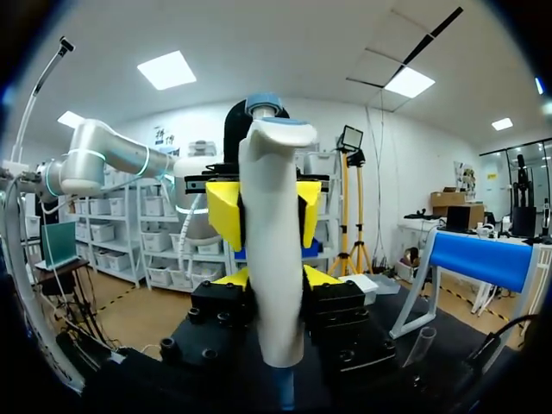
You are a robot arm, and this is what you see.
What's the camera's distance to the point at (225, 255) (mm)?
1786 millimeters
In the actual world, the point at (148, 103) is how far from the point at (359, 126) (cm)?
324.1 centimeters
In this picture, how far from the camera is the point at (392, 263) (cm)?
240.2 centimeters
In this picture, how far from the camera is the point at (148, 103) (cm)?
190.1 centimeters
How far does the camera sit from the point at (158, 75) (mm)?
1373 millimeters
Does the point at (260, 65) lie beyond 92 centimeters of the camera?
yes
